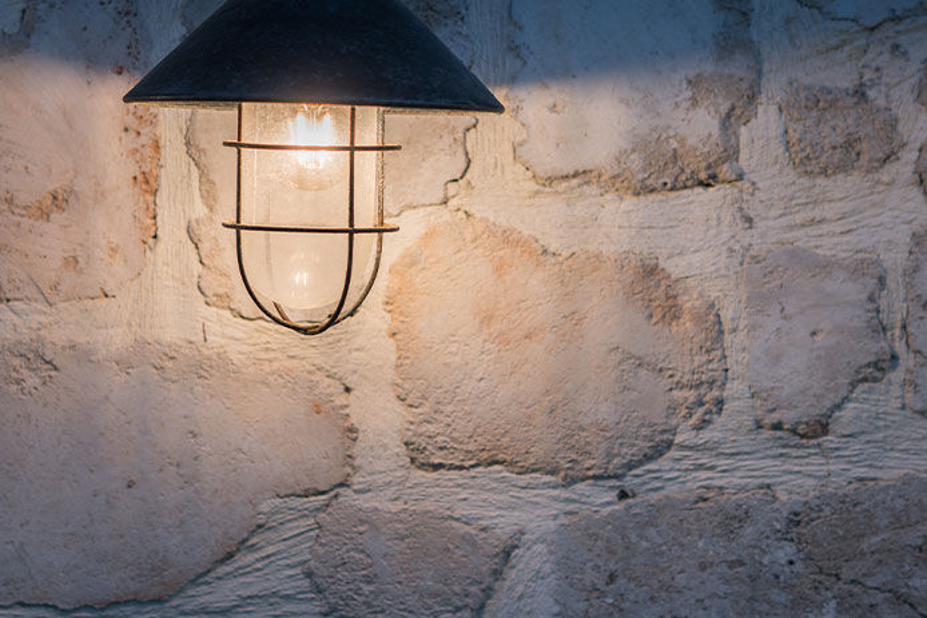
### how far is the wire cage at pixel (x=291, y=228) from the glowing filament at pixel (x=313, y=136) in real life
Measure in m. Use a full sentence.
The estimated distance from the wire cage at pixel (x=291, y=228) to the glowing filament at pixel (x=313, y=136) is 0.067 m.

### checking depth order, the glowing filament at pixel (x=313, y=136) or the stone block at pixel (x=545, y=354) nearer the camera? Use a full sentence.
Of the glowing filament at pixel (x=313, y=136) and the stone block at pixel (x=545, y=354), the one in front from the camera's view is the glowing filament.

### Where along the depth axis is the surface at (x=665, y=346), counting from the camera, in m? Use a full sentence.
The range from the camera to the surface at (x=665, y=346) is 1.102 m.

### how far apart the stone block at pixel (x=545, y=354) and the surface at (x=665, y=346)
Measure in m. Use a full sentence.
A string stretched from the stone block at pixel (x=545, y=354) to the surface at (x=665, y=346) would measure 0.098 m.

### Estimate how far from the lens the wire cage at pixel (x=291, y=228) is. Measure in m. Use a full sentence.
The z-distance from the camera to the wire cage at pixel (x=291, y=228) is 0.961 m.

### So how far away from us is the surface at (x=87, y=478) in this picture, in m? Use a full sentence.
The image puts the surface at (x=87, y=478) at a depth of 1.106 m.

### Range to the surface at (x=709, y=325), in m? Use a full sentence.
The estimated depth of the surface at (x=709, y=325) from the camera is 1.101 m.

